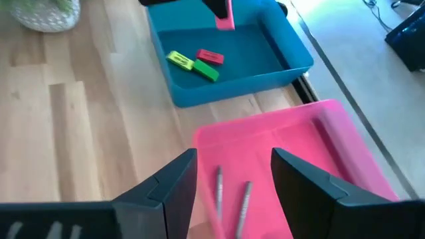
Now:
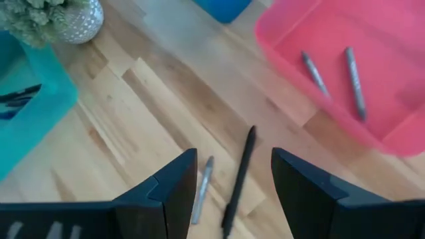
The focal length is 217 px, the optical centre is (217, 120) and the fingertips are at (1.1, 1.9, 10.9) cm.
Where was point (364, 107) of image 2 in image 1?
[240, 235]
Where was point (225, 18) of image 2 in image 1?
[179, 103]
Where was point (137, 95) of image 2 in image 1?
[51, 113]
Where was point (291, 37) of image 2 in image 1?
[217, 150]
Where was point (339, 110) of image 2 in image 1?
[220, 231]
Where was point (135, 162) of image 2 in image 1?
out of view
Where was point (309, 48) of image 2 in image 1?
[225, 166]
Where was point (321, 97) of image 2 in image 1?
[213, 213]
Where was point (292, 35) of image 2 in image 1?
[218, 148]
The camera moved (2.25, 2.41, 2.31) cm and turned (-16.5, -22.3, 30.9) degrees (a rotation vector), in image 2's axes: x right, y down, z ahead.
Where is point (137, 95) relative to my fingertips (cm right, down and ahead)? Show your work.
Same point in image 1: (51, 113)
Lens distortion: small
Without the rotation = (51, 113) rotated by (16.5, 22.3, -30.9) degrees = (156, 110)
Shift in x = 156 - 137 = 19 px
Pixels from centre = 156 - 217 = -61 px
Depth = (focal length × move right - pixels from centre × move ahead) / shift = (217 × 2.25 - (-61) × 2.31) / 19 = (488.25 - (-140.91)) / 19 = 629.16 / 19 = 33.1 cm
Right of the camera = (x - centre x) × depth / focal length = (137 - 217) × 33.1 / 217 = -12.2 cm
Down from the camera = (y - centre y) × depth / focal length = (95 - 120) × 33.1 / 217 = -3.8 cm
Offset = (right, down, depth) - fingertips = (-12.2, -3.8, 33.1) - (1.1, 1.9, 10.9) = (-13.3, -5.7, 22.2) cm
If I closed now, would that point be between the fingertips? no
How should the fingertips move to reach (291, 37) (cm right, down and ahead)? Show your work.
Same point in image 1: (217, 150)
Lens distortion: small
Without the rotation = (217, 150) rotated by (16.5, 22.3, -30.9) degrees = (302, 60)
Shift in y = 60 - 37 = 23 px
Pixels from centre = 60 - 120 = -60 px
Depth = (focal length × move down - pixels from centre × move ahead) / shift = (217 × 2.41 - (-60) × 2.31) / 23 = (522.97 - (-138.6)) / 23 = 661.57 / 23 = 28.8 cm
Right of the camera = (x - centre x) × depth / focal length = (291 - 217) × 28.8 / 217 = 9.8 cm
Down from the camera = (y - centre y) × depth / focal length = (37 - 120) × 28.8 / 217 = -11.0 cm
Offset = (right, down, depth) - fingertips = (9.8, -11.0, 28.8) - (1.1, 1.9, 10.9) = (8.7, -12.9, 17.9) cm
If I closed now, would that point be between the fingertips? no
